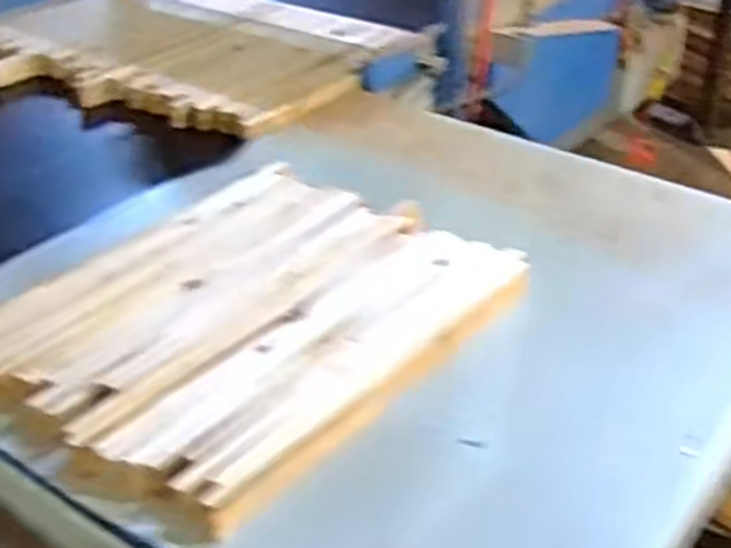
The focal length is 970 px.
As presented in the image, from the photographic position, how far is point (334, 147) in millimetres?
1502

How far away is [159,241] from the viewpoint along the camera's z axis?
1.16 m

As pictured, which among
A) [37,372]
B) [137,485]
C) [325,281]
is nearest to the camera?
[137,485]

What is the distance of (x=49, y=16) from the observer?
76.84 inches

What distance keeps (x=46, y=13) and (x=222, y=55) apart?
0.48 m

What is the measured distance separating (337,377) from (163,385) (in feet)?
0.56

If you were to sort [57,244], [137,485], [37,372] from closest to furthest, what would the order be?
[137,485] → [37,372] → [57,244]

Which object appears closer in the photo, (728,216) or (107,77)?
(728,216)

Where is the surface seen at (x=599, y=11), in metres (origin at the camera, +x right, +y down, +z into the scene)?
(0.557, -0.625, 2.292)

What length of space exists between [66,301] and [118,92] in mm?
683

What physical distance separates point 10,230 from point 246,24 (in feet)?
1.99

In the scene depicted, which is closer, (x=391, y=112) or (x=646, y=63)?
(x=391, y=112)

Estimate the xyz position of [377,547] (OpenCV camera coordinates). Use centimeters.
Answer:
(1.0, 22.8, 80.2)

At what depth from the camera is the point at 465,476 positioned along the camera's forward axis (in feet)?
2.83

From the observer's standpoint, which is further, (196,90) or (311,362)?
(196,90)

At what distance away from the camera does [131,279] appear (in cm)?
108.5

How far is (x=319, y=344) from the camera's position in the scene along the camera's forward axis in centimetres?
98.6

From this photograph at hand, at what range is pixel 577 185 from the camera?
135.6 cm

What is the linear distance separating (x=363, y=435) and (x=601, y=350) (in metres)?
0.28

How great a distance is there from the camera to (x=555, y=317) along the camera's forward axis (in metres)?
1.05

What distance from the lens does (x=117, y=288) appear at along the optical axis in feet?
3.52

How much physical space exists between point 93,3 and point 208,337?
127.2 centimetres

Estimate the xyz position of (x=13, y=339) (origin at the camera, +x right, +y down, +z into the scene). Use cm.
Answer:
(-35.8, 6.7, 99.1)
